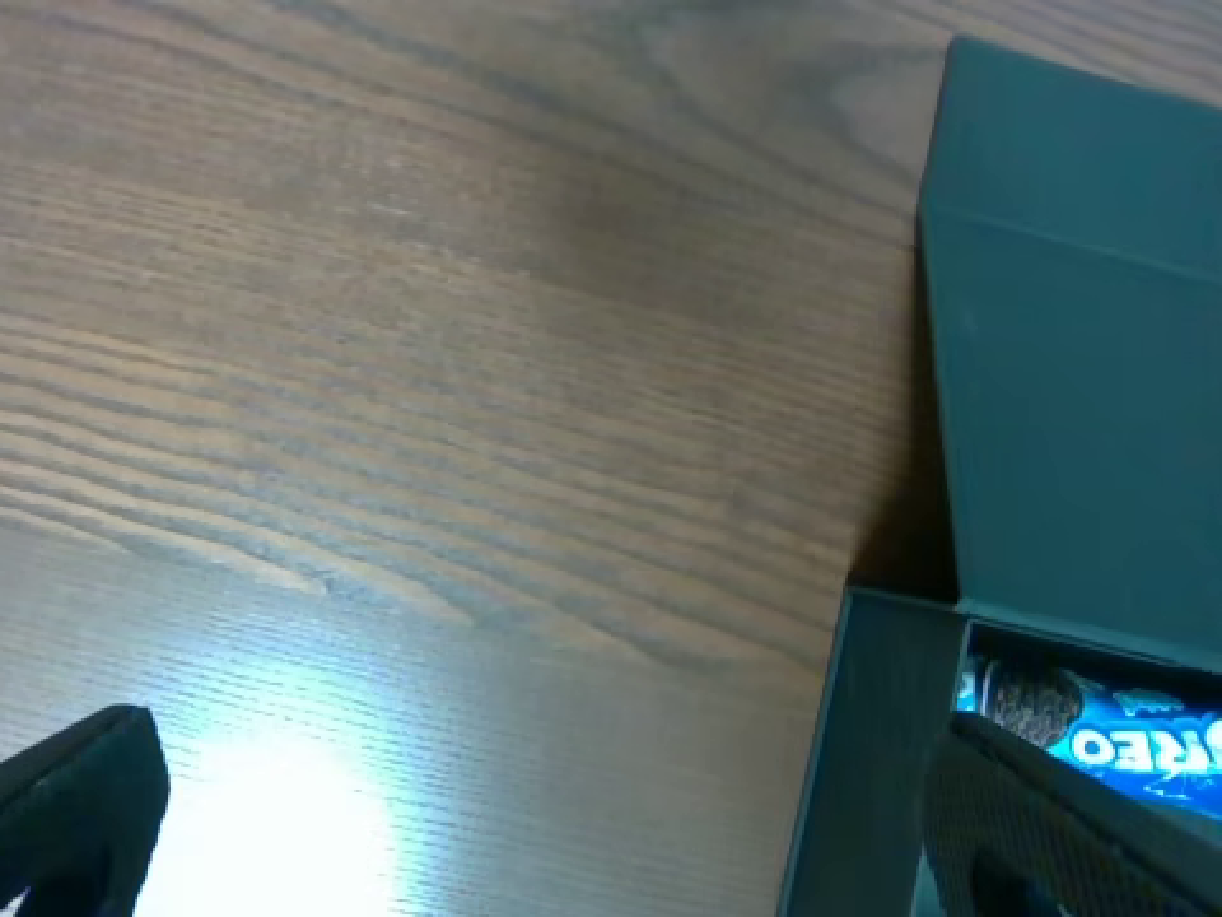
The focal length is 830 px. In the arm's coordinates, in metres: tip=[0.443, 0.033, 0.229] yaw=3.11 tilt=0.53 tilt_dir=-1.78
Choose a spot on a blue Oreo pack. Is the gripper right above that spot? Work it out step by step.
Blue Oreo pack: pixel (1218, 762)
Spot straight below the gripper: (471, 582)
Gap right in the picture ≈ 0.282 m
Gap up in the picture ≈ -0.064 m
Picture right, in the arm's axes = (cos(yaw), sin(yaw)) = (cos(3.11), sin(3.11)) = (-1.000, 0.032)
Picture up, in the arm's axes = (-sin(yaw), cos(yaw)) = (-0.032, -1.000)
Move = gap right × picture right + gap up × picture up = 0.282 × (-1.000, 0.032) + (-0.064) × (-0.032, -1.000) = (-0.280, 0.073) m
New position = tip + move = (0.443, 0.033) + (-0.280, 0.073) = (0.163, 0.106) m
Distance to move = √((-0.280)² + 0.073²) = 0.289 m
Lined up (within 0.02 m)? 0.289 ≥ 0.02, so no
